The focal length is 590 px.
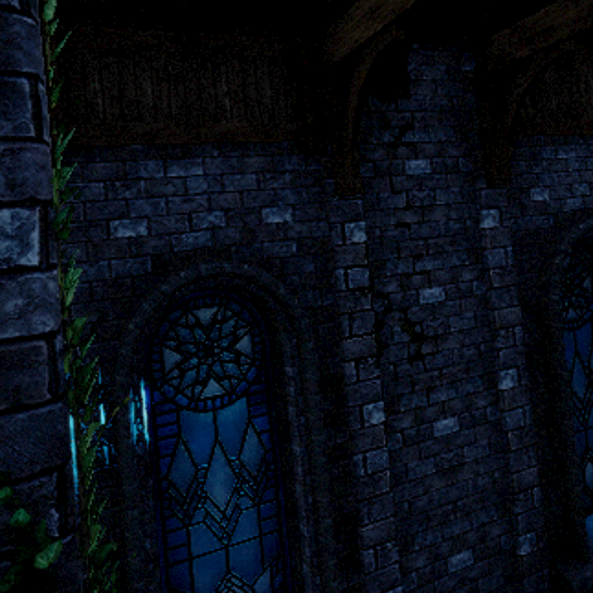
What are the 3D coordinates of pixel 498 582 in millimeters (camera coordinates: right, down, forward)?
(2400, 3275, 7244)

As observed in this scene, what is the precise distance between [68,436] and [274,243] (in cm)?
420

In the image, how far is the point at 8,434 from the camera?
1.87 m

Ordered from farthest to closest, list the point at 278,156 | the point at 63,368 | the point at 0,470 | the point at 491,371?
the point at 491,371 → the point at 278,156 → the point at 63,368 → the point at 0,470

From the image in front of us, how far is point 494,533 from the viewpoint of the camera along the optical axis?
7.20 metres

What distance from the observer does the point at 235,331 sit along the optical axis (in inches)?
253

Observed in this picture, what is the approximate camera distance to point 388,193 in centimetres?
649

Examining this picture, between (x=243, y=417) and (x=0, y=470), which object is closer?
(x=0, y=470)

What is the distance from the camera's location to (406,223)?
21.6 ft

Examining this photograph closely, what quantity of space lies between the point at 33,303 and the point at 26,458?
0.44 metres

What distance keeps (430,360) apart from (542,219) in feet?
7.92

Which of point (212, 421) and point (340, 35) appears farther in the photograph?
point (212, 421)

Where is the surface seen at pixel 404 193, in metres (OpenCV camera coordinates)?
(1.26, -1.20, 6.56)

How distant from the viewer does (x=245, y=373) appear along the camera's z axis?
649 cm

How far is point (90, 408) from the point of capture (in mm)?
1747

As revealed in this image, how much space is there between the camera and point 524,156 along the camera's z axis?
711 centimetres

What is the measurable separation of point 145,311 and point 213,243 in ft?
3.04

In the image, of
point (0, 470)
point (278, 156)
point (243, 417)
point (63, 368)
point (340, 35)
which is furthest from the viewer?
point (243, 417)

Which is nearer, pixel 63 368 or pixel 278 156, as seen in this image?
pixel 63 368

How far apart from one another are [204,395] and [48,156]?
4.65m

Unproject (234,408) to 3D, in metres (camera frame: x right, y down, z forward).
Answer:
(-0.61, 1.11, 6.47)

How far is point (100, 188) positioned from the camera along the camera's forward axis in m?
5.51

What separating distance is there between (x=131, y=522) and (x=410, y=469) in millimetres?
2916
